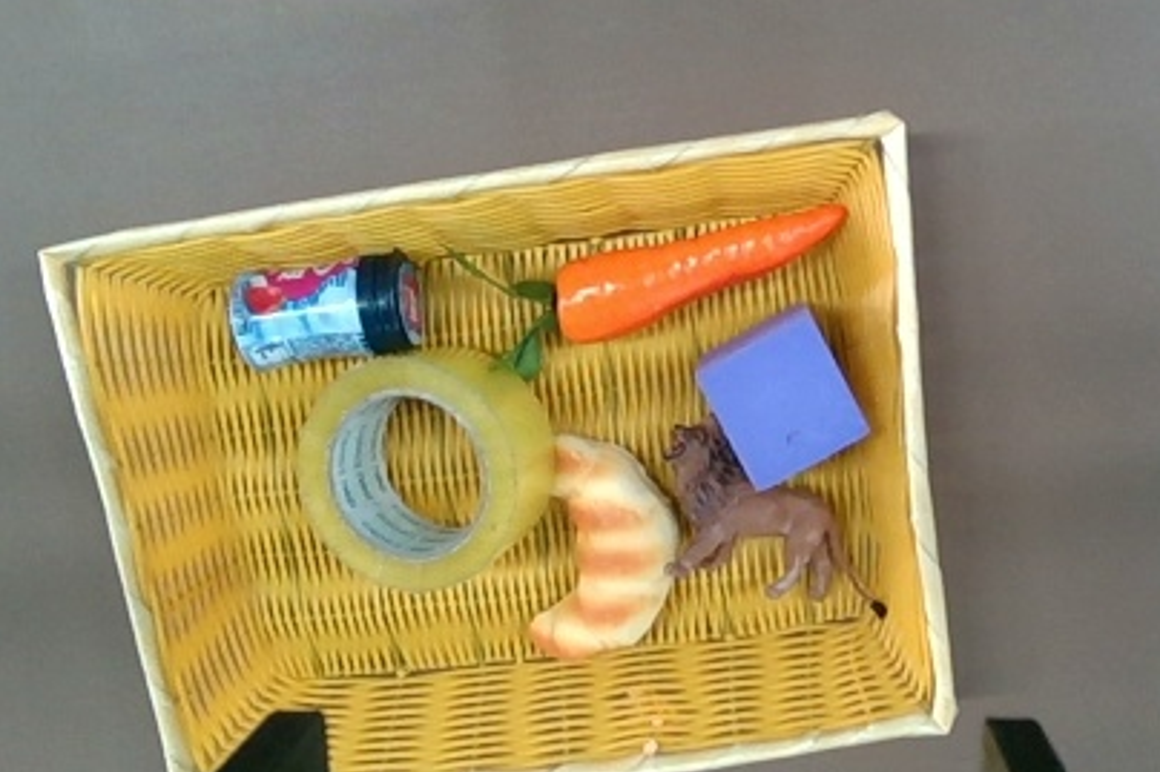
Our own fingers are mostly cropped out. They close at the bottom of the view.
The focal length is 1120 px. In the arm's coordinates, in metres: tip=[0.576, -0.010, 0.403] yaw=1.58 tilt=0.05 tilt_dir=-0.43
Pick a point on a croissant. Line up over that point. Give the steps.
Croissant: pixel (621, 515)
Going straight down, the gripper lands at: (723, 349)
Offset right in the image ≈ -0.050 m
Offset up in the image ≈ -0.082 m
Image right, in the arm's axes = (cos(yaw), sin(yaw)) = (cos(1.58), sin(1.58)) = (-0.009, 1.000)
Image up, in the arm's axes = (-sin(yaw), cos(yaw)) = (-1.000, -0.009)
Move = offset right · image right + offset up · image up = -0.050 · (-0.009, 1.000) + (-0.082) · (-1.000, -0.009) = (0.082, -0.049) m
New position = tip + move = (0.576, -0.010) + (0.082, -0.049) = (0.658, -0.059) m
Distance to move = √(0.082² + (-0.049)²) = 0.096 m
Already lined up (within 0.02 m)? 0.096 ≥ 0.02, so no
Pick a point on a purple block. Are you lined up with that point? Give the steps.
Purple block: pixel (773, 386)
Going straight down, the gripper lands at: (723, 349)
Offset right in the image ≈ 0.023 m
Offset up in the image ≈ -0.015 m
Image right, in the arm's axes = (cos(yaw), sin(yaw)) = (cos(1.58), sin(1.58)) = (-0.009, 1.000)
Image up, in the arm's axes = (-sin(yaw), cos(yaw)) = (-1.000, -0.009)
Move = offset right · image right + offset up · image up = 0.023 · (-0.009, 1.000) + (-0.015) · (-1.000, -0.009) = (0.015, 0.023) m
New position = tip + move = (0.576, -0.010) + (0.015, 0.023) = (0.591, 0.013) m
Distance to move = √(0.015² + 0.023²) = 0.027 m
Lined up (within 0.02 m)? 0.027 ≥ 0.02, so no
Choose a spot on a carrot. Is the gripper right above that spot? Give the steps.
Carrot: pixel (621, 291)
Going straight down, the gripper lands at: (723, 349)
Offset right in the image ≈ -0.047 m
Offset up in the image ≈ 0.026 m
Image right, in the arm's axes = (cos(yaw), sin(yaw)) = (cos(1.58), sin(1.58)) = (-0.009, 1.000)
Image up, in the arm's axes = (-sin(yaw), cos(yaw)) = (-1.000, -0.009)
Move = offset right · image right + offset up · image up = -0.047 · (-0.009, 1.000) + 0.026 · (-1.000, -0.009) = (-0.026, -0.047) m
New position = tip + move = (0.576, -0.010) + (-0.026, -0.047) = (0.550, -0.057) m
Distance to move = √((-0.026)² + (-0.047)²) = 0.054 m
Lined up (within 0.02 m)? 0.054 ≥ 0.02, so no
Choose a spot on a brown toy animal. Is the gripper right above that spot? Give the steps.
Brown toy animal: pixel (722, 506)
Going straight down, the gripper lands at: (723, 349)
Offset right in the image ≈ -0.002 m
Offset up in the image ≈ -0.080 m
Image right, in the arm's axes = (cos(yaw), sin(yaw)) = (cos(1.58), sin(1.58)) = (-0.009, 1.000)
Image up, in the arm's axes = (-sin(yaw), cos(yaw)) = (-1.000, -0.009)
Move = offset right · image right + offset up · image up = -0.002 · (-0.009, 1.000) + (-0.080) · (-1.000, -0.009) = (0.080, -0.001) m
New position = tip + move = (0.576, -0.010) + (0.080, -0.001) = (0.656, -0.011) m
Distance to move = √(0.080² + (-0.001)²) = 0.080 m
Lined up (within 0.02 m)? 0.080 ≥ 0.02, so no
